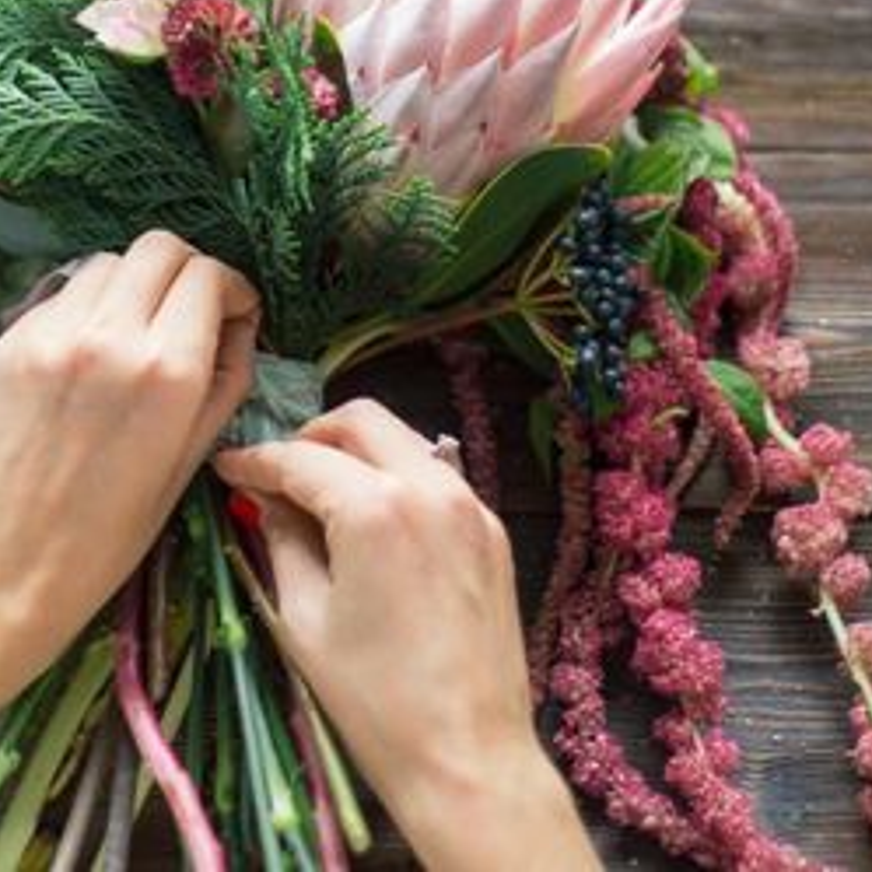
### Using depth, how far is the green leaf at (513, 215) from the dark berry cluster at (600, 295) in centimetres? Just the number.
4.0

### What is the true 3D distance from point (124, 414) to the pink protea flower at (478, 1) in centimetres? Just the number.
17.0

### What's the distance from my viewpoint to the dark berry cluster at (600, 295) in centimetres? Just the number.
109.4

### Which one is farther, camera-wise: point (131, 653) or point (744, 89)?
point (744, 89)

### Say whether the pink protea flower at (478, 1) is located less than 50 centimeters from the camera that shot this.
no

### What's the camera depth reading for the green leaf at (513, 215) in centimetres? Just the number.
109.0

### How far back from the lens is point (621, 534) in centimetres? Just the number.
112.9

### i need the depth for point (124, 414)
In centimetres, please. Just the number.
103.0

